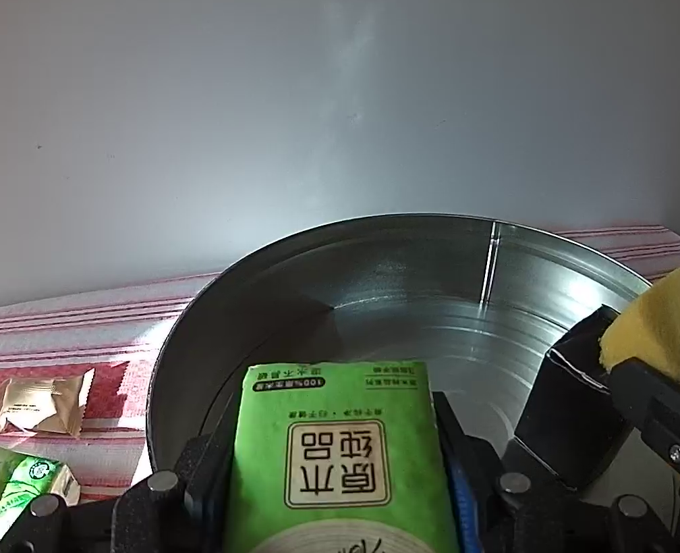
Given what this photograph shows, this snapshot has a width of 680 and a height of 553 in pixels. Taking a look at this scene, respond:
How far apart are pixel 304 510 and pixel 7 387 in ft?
0.762

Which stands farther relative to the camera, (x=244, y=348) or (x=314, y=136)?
(x=314, y=136)

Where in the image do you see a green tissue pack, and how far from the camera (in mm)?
(342, 495), 74 mm

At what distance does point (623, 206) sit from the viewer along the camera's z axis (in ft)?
1.345

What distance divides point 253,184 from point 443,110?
16.7 cm

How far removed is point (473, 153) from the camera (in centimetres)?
34.2

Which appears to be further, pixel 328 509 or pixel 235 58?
pixel 235 58

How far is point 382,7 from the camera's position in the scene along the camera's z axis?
26.6cm

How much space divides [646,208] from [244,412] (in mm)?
542

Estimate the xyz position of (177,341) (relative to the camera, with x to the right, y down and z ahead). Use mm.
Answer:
(-70, 27, 167)

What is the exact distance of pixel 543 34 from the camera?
0.962ft

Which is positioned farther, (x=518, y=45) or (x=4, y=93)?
(x=518, y=45)

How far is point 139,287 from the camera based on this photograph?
1.060 ft

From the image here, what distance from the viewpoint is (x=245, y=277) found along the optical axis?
219 mm

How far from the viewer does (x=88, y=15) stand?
0.220 meters

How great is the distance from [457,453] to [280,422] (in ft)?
0.133

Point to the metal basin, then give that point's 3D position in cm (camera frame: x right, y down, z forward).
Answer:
(527, 262), at (12.5, -1.0, 25.6)

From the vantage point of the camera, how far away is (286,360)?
24.4 cm

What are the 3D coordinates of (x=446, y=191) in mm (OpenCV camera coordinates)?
(95, -76, 357)
